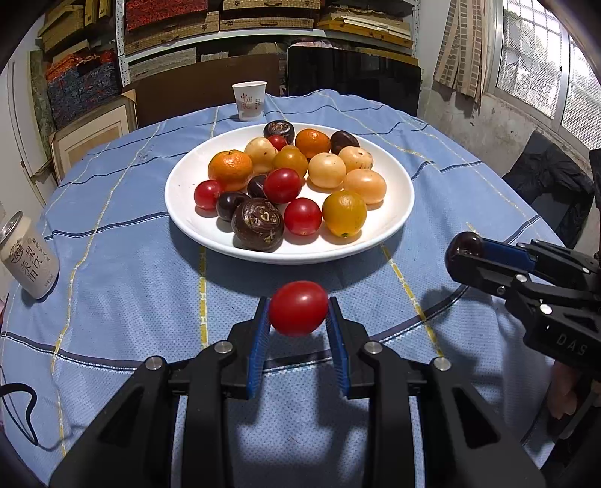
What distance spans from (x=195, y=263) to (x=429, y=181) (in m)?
0.288

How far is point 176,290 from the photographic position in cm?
16.3

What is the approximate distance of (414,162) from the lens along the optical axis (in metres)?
0.299

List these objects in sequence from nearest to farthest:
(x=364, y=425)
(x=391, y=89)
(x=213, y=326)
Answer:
(x=364, y=425)
(x=213, y=326)
(x=391, y=89)

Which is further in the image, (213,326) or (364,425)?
(213,326)

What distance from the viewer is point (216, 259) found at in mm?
186

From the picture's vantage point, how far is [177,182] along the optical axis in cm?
21.3

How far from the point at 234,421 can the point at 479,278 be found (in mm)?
162

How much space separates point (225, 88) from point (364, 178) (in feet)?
4.010

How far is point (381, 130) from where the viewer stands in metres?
0.418

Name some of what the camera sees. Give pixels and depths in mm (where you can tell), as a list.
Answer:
- red tomato (299, 314): 104 mm
- white paper cup (249, 100): 394 mm
- white plate (188, 222)
- drink can (28, 255)

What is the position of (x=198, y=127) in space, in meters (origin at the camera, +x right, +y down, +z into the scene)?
(-0.215, -0.264, 0.424)

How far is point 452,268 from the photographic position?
0.382 feet

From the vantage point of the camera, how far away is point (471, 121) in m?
1.015

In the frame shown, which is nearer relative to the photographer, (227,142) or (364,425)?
(364,425)

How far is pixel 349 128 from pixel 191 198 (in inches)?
13.28

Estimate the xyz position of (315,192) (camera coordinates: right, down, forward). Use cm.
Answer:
(1.9, -5.7, 23.7)

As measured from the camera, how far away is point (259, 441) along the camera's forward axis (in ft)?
0.316
